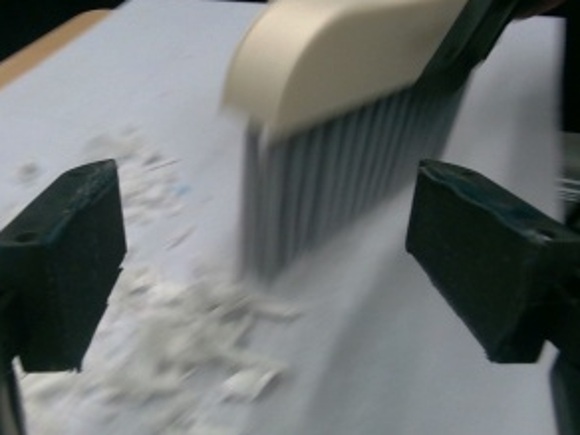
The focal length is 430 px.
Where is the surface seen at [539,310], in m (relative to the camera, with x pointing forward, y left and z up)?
(0.077, -0.042, -0.016)

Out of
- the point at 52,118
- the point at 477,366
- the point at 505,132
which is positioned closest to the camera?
the point at 477,366

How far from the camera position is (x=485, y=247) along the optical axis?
0.275ft

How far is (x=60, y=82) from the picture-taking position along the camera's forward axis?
415 mm

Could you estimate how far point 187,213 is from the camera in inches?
10.89

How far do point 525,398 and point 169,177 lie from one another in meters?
0.239

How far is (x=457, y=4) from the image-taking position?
6.55 inches

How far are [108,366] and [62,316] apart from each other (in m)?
0.148

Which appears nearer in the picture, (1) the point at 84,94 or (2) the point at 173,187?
(2) the point at 173,187

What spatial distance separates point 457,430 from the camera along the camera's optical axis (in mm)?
184

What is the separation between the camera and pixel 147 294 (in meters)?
0.232

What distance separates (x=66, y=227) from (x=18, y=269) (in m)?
0.011

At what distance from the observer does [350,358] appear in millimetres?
206

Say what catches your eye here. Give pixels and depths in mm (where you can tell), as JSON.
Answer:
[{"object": "scraps", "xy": [191, 356], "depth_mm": 204}, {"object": "brush", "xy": [340, 108]}]

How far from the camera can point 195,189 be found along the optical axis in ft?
0.961

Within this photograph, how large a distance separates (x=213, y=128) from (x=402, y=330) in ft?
0.702

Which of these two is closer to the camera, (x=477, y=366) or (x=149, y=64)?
(x=477, y=366)

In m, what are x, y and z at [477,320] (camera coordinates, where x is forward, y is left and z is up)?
(0.088, -0.036, -0.020)
